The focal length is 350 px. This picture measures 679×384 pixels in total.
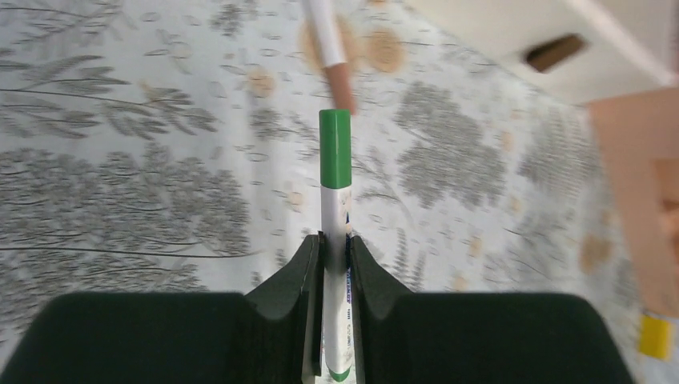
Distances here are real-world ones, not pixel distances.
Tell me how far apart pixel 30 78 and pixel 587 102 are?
0.455 metres

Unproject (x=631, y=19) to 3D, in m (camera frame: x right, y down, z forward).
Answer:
(0.266, -0.161, 0.312)

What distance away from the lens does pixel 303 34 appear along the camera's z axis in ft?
0.645

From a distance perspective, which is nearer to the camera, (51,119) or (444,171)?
(51,119)

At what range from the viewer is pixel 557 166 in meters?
0.342

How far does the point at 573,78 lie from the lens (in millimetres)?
292

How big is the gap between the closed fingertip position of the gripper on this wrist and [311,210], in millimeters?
57

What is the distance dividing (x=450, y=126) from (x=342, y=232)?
160mm

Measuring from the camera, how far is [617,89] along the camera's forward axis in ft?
0.997

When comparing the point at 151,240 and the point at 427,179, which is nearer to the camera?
the point at 151,240

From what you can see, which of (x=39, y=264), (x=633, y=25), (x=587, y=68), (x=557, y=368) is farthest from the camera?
(x=633, y=25)

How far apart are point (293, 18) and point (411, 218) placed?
0.148m

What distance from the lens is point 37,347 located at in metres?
0.031

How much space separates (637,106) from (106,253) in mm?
450

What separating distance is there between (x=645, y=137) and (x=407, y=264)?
0.984ft

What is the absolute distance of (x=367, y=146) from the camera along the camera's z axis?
22.2cm

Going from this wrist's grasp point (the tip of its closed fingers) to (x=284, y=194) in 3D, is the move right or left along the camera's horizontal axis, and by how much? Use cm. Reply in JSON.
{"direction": "left", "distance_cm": 3.0}

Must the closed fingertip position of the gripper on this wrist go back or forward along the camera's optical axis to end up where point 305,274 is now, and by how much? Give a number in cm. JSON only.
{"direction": "back", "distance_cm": 5.3}

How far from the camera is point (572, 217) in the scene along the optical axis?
35.9 centimetres

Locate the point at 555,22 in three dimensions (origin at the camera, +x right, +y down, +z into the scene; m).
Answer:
(0.140, -0.114, 0.223)

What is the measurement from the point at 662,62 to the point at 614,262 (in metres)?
0.239

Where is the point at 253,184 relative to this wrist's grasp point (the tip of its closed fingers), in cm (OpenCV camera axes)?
(-4.5, -2.5, 3.6)

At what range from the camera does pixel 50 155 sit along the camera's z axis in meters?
0.141

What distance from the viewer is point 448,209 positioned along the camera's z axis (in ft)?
0.862

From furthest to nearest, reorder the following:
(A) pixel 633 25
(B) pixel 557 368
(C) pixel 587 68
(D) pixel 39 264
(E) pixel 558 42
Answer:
1. (A) pixel 633 25
2. (C) pixel 587 68
3. (E) pixel 558 42
4. (D) pixel 39 264
5. (B) pixel 557 368

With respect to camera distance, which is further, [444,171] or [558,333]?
[444,171]

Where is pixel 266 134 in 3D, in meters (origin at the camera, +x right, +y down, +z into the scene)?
(-0.041, -0.034, 0.188)
